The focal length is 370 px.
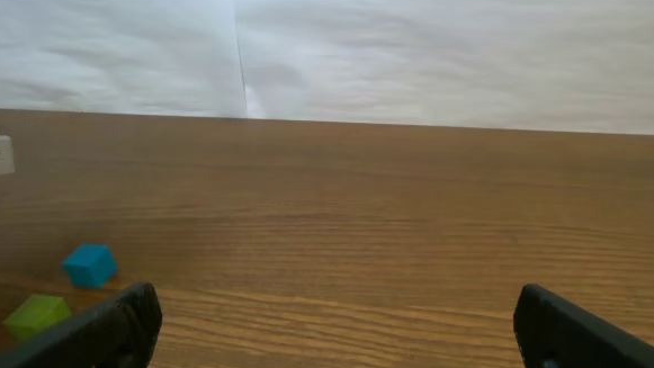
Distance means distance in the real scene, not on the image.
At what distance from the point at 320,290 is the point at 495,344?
0.477 ft

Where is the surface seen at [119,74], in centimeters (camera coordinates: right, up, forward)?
(-36.3, 19.1, 65.4)

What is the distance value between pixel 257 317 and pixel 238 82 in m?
0.446

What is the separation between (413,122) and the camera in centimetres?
62.7

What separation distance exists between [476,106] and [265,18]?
363 millimetres

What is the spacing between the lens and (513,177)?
479 millimetres

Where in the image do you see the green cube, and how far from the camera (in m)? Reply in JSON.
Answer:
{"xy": [37, 313], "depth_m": 0.272}

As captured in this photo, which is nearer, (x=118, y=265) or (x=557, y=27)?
(x=118, y=265)

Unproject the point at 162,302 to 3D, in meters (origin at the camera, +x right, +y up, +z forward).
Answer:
(-0.140, -0.101, 0.315)

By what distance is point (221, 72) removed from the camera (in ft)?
2.055

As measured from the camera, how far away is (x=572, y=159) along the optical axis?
518mm

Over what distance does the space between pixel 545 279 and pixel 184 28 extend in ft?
1.987

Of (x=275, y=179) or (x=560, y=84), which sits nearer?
(x=275, y=179)

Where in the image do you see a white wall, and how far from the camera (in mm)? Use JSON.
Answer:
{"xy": [428, 51], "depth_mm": 562}

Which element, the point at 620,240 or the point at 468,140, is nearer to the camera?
the point at 620,240

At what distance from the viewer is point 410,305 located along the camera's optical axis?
30.7 cm

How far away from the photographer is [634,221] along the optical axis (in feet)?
1.301

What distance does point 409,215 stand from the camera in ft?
1.360

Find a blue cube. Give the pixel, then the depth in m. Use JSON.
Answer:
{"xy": [88, 266], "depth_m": 0.320}

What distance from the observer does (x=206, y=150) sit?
1.837 feet
